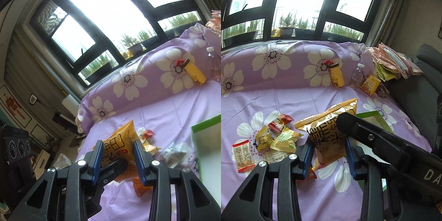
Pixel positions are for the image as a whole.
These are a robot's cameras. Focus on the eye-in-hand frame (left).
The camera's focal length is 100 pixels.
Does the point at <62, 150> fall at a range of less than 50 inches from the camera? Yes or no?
no
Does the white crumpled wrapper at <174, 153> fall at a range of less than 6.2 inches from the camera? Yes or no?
no
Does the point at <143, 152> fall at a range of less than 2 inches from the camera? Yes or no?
no
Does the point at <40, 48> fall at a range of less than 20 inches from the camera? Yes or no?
no
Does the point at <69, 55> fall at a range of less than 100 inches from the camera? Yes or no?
yes
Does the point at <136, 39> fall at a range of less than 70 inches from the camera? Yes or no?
yes
